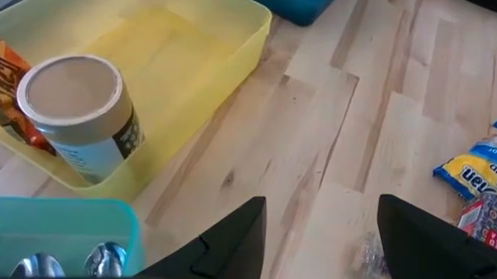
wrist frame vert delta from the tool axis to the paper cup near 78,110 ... 13 millimeters up
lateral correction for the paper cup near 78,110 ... left
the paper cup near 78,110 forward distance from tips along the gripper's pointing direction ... 94 millimeters
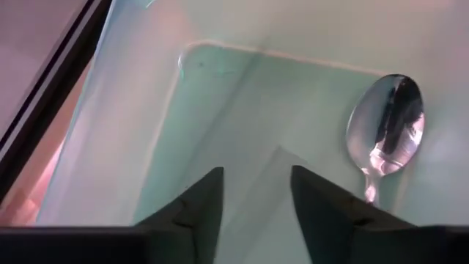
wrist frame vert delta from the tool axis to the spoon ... 9 millimeters up
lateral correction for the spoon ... right
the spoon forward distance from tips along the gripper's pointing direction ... 31 millimeters
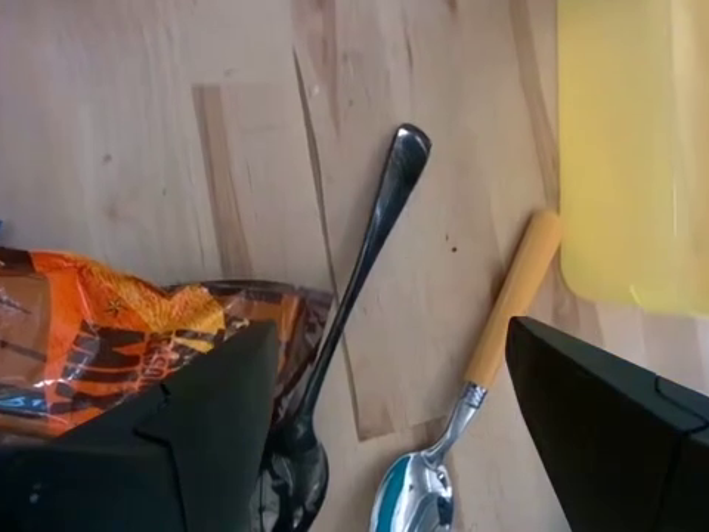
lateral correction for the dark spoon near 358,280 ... left
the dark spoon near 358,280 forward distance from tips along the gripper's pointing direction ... 93 millimeters
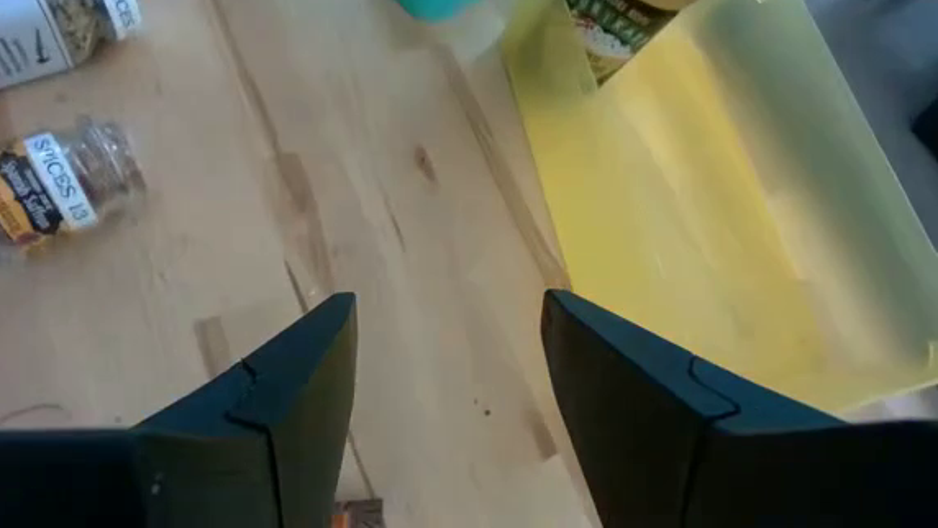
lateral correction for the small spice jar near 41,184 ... left
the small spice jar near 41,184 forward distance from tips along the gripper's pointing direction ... 77 millimeters
